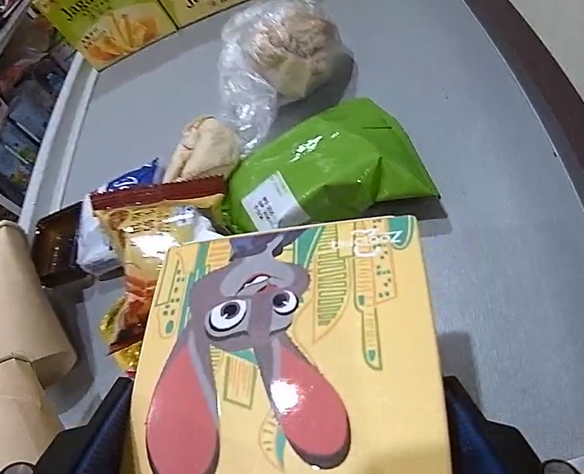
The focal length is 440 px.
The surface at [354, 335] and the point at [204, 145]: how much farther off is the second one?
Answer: Just about 139 mm.
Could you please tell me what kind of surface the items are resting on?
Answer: A smooth grey tabletop.
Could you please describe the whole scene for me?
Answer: A yellow box with a cartoon rabbit on it is at the front, between the dark jaws of a gripper, above a grey tabletop. Behind it are a shiny green package with a white label, some colourful packets, a crumpled beige item and a clear plastic bag with something beige inside. More yellow and green packaging is at the top left, and brown cylindrical shapes are at the left edge.
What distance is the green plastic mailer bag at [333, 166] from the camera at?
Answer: About 201 mm.
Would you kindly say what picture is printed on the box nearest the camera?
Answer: An upside-down cartoon rabbit.
